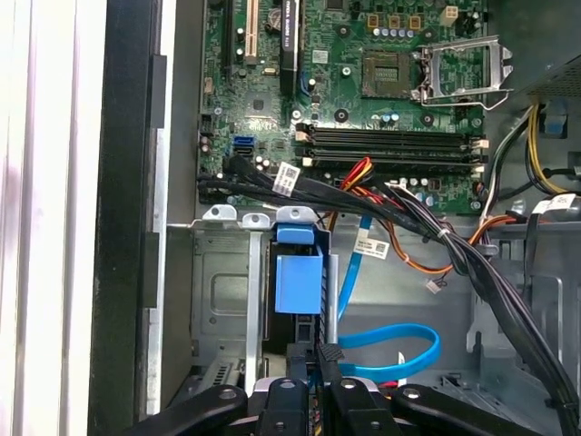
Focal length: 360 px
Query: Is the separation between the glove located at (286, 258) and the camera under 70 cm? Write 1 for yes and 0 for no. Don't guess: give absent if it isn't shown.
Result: absent
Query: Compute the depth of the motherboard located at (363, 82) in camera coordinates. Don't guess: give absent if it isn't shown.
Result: 31.0 cm
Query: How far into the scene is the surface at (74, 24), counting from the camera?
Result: 32.2 cm
